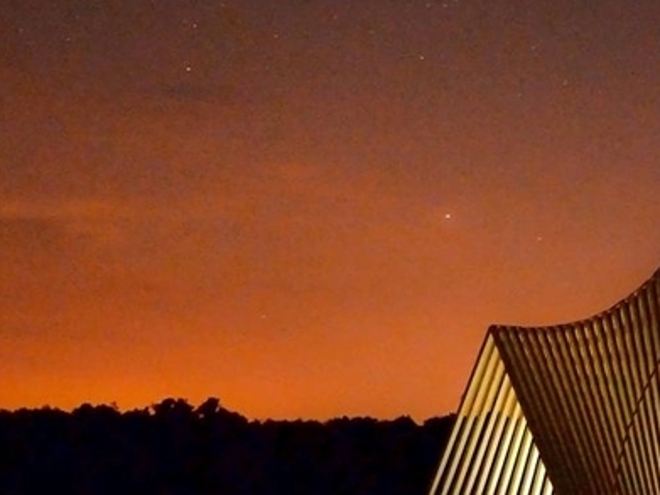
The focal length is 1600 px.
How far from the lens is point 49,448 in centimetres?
2939

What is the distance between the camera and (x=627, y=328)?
17.9 metres

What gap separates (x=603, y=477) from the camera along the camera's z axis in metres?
16.8

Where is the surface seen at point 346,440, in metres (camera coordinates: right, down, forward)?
(0.32, 3.70, 30.59)

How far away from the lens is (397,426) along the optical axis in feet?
102

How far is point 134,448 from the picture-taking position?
2977 centimetres

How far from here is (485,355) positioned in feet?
58.1

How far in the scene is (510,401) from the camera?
17546mm

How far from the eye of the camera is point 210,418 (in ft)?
102

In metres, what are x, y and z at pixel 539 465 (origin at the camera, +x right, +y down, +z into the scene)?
(2.24, 2.34, 17.09)

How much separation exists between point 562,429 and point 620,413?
2.60ft

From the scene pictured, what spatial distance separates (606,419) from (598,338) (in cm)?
101

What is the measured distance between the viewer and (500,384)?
17640 millimetres

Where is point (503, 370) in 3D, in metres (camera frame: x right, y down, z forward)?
(1.92, 1.36, 17.61)
